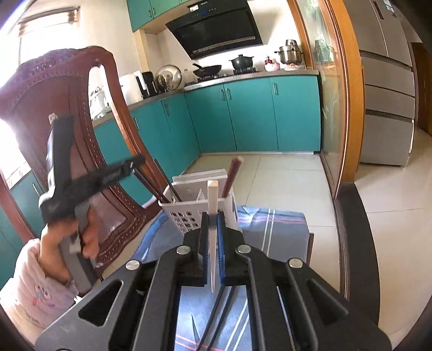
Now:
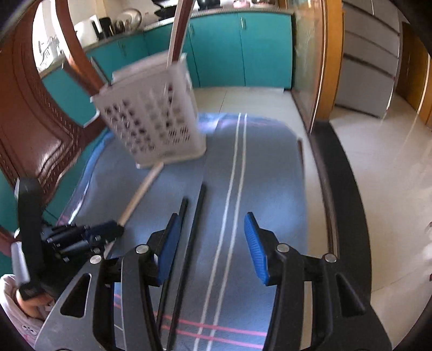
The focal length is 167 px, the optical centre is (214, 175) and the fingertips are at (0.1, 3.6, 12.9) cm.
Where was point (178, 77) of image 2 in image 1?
[227, 204]
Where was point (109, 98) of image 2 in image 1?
[176, 208]
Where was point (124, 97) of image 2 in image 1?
[188, 210]
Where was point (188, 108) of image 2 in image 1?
[233, 220]
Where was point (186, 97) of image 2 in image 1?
[232, 214]
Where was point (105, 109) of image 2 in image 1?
[171, 213]
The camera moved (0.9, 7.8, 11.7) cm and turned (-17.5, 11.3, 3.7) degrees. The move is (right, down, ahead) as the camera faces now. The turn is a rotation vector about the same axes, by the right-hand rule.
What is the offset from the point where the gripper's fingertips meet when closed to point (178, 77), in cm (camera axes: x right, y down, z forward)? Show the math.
Match in image 1: (227, 204)
Lens distortion: too large to triangulate
Depth ≈ 16.7 cm
Right of the camera ≈ -4.2 cm
Down from the camera ≈ -11.4 cm
Offset = (right, down, depth) - fingertips = (-4.2, -11.4, 16.7) - (0.1, 3.6, 12.9) = (-4.3, -15.0, 3.8) cm
Is that point where the fingertips would close? no
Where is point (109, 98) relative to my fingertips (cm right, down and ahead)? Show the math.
Match in image 1: (176, 208)
Lens distortion: too large to triangulate
Depth ≈ 17.1 cm
Right of the camera ≈ -13.8 cm
Down from the camera ≈ -10.2 cm
Offset = (right, down, depth) - fingertips = (-13.8, -10.2, 17.1) - (0.1, 3.6, 12.9) = (-13.9, -13.8, 4.2) cm
Is that point where the fingertips would close? no
